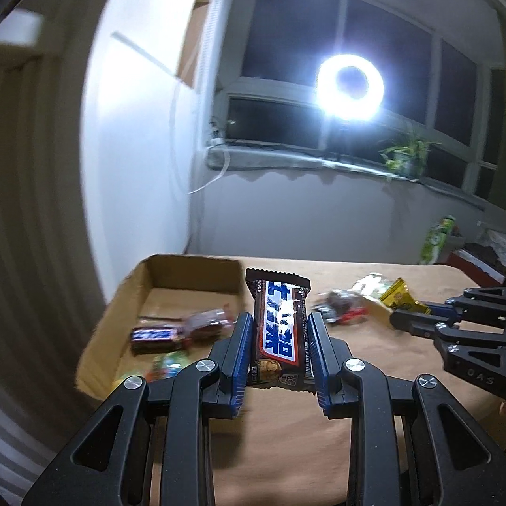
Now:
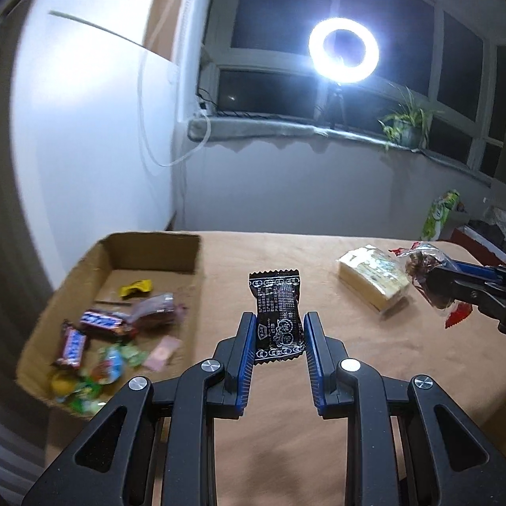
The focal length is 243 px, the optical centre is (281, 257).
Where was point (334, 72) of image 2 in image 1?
[342, 109]
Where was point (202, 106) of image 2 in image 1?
[215, 134]
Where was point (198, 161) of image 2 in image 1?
[215, 189]
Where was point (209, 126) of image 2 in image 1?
[227, 156]
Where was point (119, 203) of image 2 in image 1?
[153, 226]
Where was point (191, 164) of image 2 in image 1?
[209, 192]
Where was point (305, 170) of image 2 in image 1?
[314, 200]
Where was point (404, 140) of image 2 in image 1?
[404, 171]
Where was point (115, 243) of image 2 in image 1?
[155, 264]
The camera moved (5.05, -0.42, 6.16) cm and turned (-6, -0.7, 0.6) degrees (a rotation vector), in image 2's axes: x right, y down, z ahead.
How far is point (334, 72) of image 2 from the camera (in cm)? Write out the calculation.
In image 1: (342, 109)
Lens distortion: too large to triangulate
Estimated depth ≈ 67.9 cm
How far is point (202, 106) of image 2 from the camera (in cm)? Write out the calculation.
In image 1: (215, 134)
Lens distortion: too large to triangulate
Estimated depth ≈ 89.4 cm
